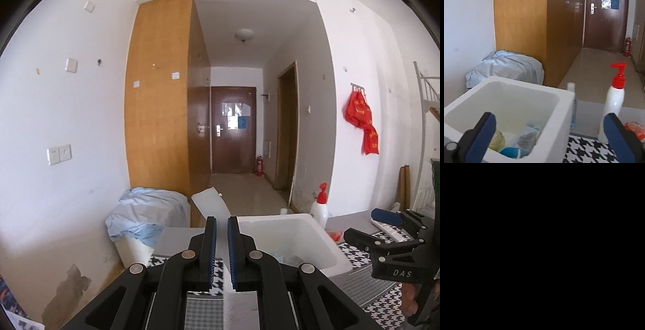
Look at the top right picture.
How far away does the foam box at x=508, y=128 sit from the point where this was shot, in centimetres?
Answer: 33.9
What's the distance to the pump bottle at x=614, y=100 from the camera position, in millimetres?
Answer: 296
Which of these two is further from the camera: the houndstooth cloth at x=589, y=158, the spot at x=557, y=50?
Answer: spot at x=557, y=50
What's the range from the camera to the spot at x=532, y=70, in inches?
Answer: 53.6
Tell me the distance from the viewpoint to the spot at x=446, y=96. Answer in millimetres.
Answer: 1106
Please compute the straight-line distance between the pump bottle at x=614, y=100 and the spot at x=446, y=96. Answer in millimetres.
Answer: 1256
